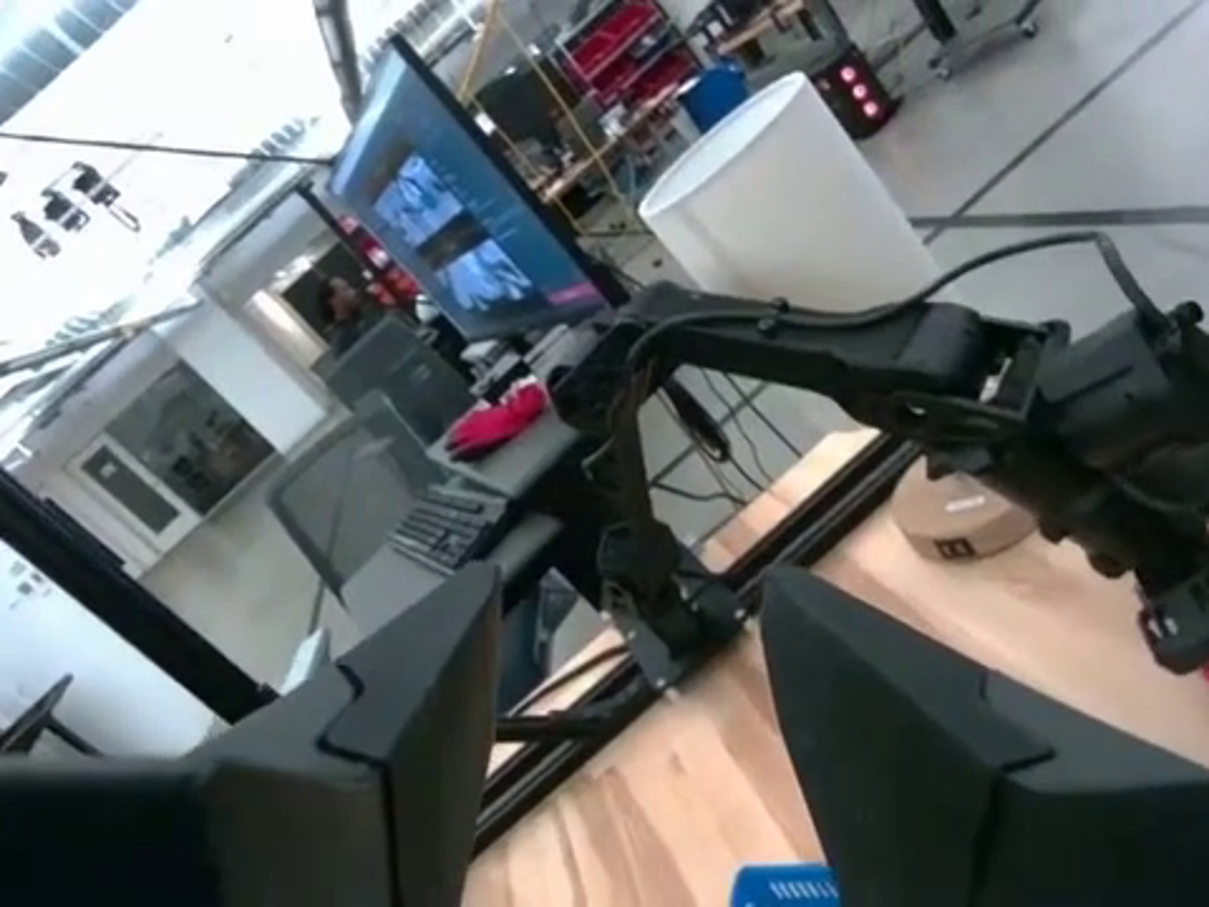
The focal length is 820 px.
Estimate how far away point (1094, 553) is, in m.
0.48
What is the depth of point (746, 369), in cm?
52.7
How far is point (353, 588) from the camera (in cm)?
167.6
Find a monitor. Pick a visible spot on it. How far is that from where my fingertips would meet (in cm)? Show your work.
Where the fingertips would meet: at (637, 598), depth ≈ 10.9 cm
Monitor: at (424, 180), depth ≈ 118.4 cm
Forward = object depth - fingertip depth = 118.4 - 10.9 = 107.5 cm
Right of the fingertips ≈ -20.4 cm
Down from the fingertips ≈ -42.2 cm
Straight-line distance = √(forward² + right² + down²) = √(107.5² + (-20.4)² + (-42.2)²) = 117.3 cm
